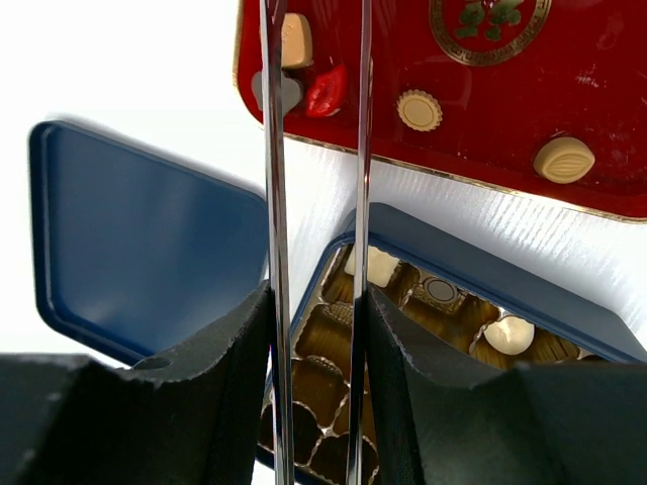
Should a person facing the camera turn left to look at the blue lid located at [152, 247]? no
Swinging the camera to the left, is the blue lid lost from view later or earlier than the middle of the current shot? later
